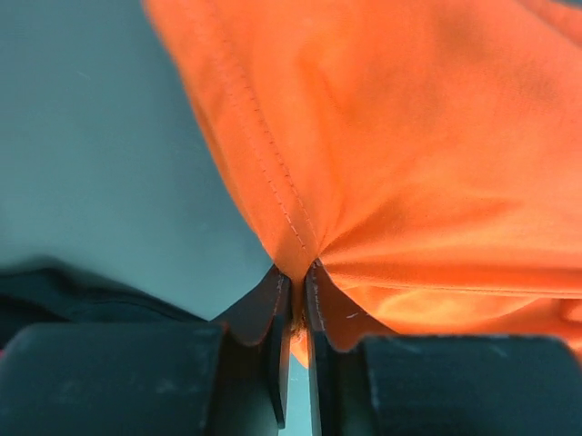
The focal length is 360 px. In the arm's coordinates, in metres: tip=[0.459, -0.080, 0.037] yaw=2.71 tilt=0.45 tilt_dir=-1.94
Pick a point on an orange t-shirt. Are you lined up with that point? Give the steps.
Orange t-shirt: at (395, 140)
Going straight down, the gripper lands at: (299, 249)
Error right in the image ≈ 0.037 m
Error up in the image ≈ 0.050 m
Image right, in the arm's axes = (cos(yaw), sin(yaw)) = (cos(2.71), sin(2.71)) = (-0.908, 0.418)
Image up, in the arm's axes = (-sin(yaw), cos(yaw)) = (-0.418, -0.908)
Move = error right · image right + error up · image up = 0.037 · (-0.908, 0.418) + 0.050 · (-0.418, -0.908) = (-0.054, -0.030) m
New position = tip + move = (0.459, -0.080) + (-0.054, -0.030) = (0.405, -0.110) m
Distance to move = √((-0.054)² + (-0.030)²) = 0.062 m
Lined up (within 0.02 m)? 0.062 ≥ 0.02, so no
